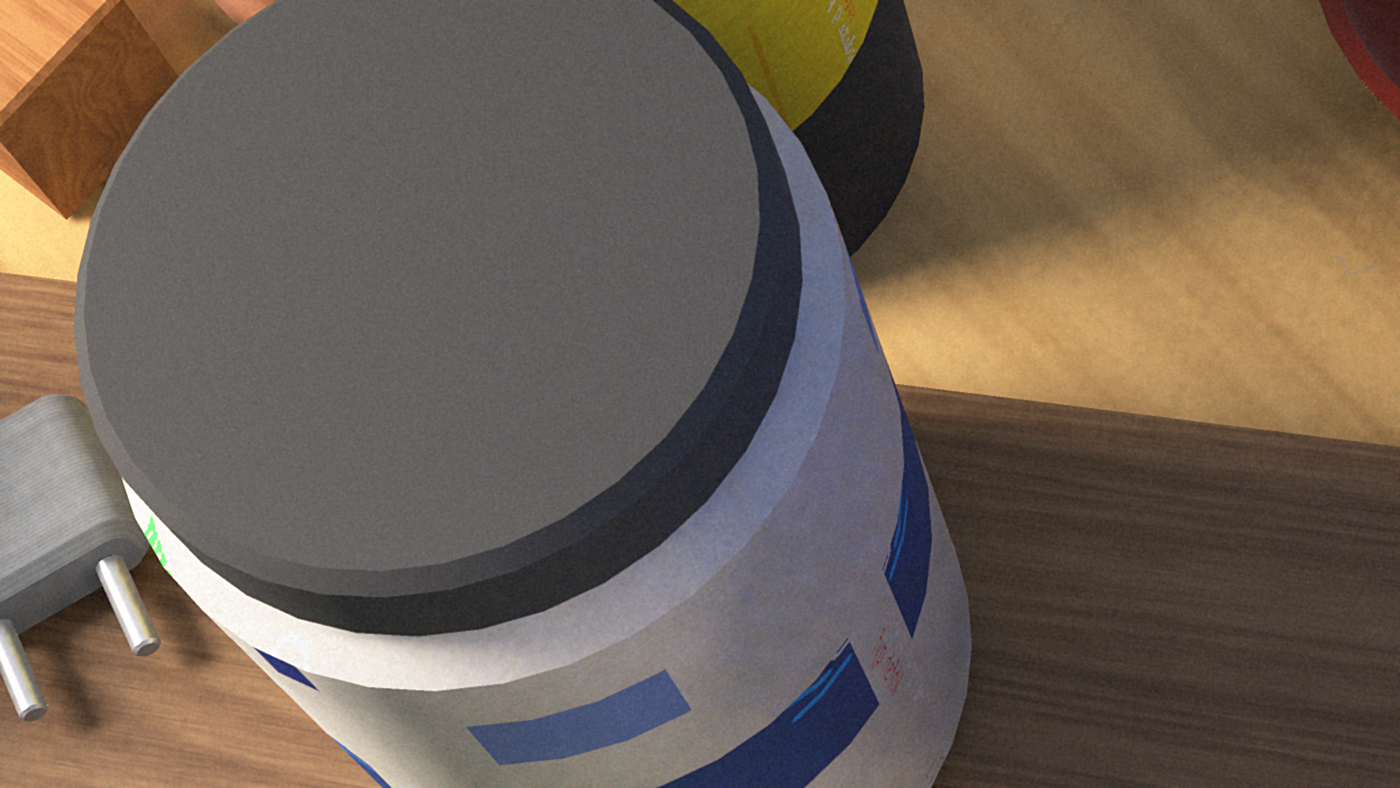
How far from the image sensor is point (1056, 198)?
0.43m

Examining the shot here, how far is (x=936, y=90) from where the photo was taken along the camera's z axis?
44.8 centimetres

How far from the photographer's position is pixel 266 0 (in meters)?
0.46

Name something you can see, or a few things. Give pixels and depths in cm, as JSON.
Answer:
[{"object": "charger", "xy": [62, 535], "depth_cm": 42.8}]

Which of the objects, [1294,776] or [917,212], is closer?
[1294,776]

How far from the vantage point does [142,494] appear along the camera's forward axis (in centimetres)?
29.7

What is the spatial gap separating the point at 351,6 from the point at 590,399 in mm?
58

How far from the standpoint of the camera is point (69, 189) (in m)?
0.47

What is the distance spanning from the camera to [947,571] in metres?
0.38

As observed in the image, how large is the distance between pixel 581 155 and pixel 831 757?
0.09 meters

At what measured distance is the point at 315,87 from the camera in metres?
0.31

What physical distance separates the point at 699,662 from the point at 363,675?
0.119 ft

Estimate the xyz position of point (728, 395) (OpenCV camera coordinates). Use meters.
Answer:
(0.003, 0.000, 0.288)

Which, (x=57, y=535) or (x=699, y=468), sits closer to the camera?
(x=699, y=468)

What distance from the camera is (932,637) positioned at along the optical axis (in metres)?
0.37

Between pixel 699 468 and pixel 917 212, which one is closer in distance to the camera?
pixel 699 468

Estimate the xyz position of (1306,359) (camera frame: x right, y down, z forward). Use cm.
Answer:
(8.7, -0.5, 41.5)

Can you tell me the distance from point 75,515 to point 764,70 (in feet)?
0.41
